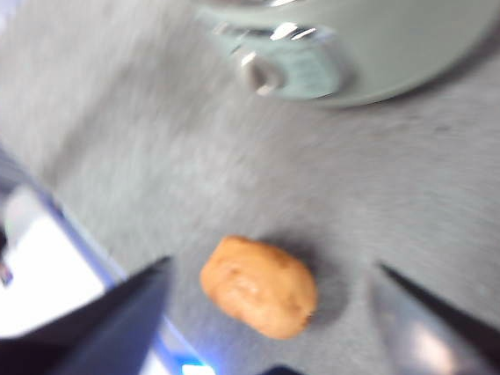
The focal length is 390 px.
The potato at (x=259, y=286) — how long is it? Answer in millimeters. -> 88 millimeters
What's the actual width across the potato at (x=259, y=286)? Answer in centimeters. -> 5.6 centimeters
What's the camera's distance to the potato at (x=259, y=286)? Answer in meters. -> 0.268 meters
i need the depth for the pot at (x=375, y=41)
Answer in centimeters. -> 24.4 centimeters
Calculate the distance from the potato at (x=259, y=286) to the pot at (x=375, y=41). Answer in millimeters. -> 174 millimeters
